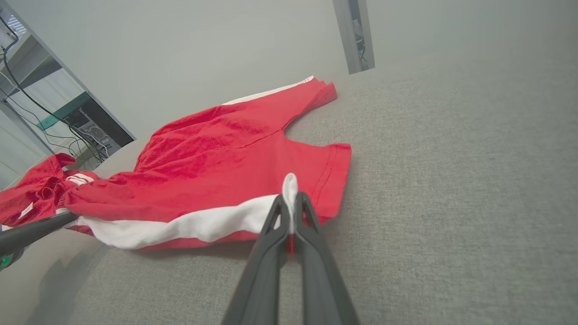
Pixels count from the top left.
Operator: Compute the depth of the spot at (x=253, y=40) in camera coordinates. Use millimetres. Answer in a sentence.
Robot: The spot at (x=253, y=40) sits 620 millimetres from the camera.
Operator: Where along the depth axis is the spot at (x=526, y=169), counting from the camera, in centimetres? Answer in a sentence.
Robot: Seen from the camera, the spot at (x=526, y=169) lies at a depth of 13.0 centimetres.
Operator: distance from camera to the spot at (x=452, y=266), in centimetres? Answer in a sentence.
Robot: Relative to the camera, the spot at (x=452, y=266) sits at a depth of 11.3 centimetres.
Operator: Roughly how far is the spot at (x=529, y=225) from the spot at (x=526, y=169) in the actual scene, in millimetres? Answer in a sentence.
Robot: A straight line from the spot at (x=529, y=225) to the spot at (x=526, y=169) would be 41 millimetres long.
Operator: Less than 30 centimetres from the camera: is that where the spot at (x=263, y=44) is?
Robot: No.
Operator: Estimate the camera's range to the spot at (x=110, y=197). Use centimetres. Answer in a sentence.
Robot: The depth of the spot at (x=110, y=197) is 24.4 centimetres.
